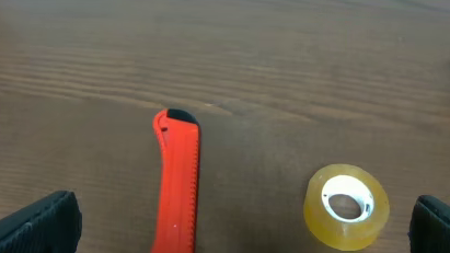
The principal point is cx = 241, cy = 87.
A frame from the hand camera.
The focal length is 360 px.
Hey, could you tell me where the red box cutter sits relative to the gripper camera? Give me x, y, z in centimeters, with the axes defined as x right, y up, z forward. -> (-5.1, -3.4, 28.1)
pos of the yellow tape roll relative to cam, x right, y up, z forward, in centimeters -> (6.6, -9.3, 22.2)
